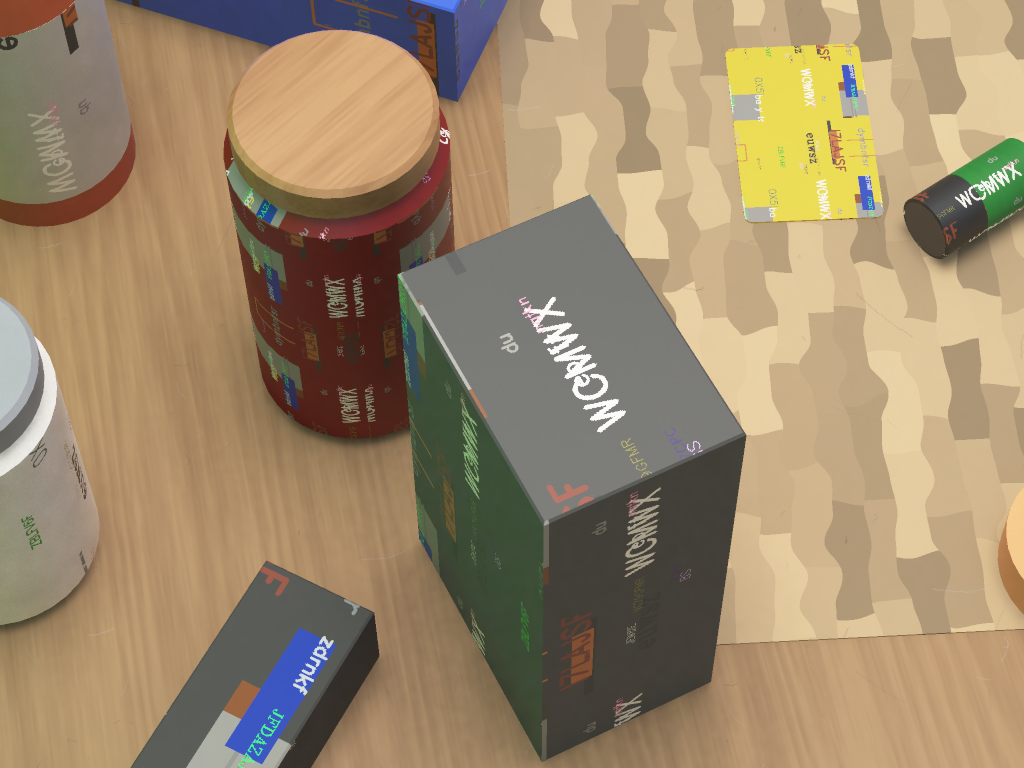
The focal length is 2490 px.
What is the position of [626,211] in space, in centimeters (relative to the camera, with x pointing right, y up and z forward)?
(4.4, 6.7, 96.5)

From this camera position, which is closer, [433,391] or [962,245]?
[433,391]

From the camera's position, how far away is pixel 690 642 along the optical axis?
822 mm

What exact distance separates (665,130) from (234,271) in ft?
0.589

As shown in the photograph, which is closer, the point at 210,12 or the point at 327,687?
the point at 327,687

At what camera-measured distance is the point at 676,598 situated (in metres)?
0.787

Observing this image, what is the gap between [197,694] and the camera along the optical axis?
2.694 ft

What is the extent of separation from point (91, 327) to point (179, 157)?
84mm

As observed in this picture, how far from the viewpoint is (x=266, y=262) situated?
0.826 meters

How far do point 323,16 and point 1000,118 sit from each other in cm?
27.1

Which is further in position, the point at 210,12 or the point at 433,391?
the point at 210,12

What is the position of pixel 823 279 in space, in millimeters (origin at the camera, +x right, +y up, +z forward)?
(118, 40, 948)

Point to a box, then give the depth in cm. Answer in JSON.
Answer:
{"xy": [569, 472], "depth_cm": 71.0}

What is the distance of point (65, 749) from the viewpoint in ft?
2.788

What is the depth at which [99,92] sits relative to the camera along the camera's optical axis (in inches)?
36.34

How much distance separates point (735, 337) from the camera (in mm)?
935

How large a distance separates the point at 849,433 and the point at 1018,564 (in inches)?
3.33

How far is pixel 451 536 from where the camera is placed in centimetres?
83.2

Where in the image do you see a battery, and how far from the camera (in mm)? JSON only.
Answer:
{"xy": [968, 200], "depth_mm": 936}
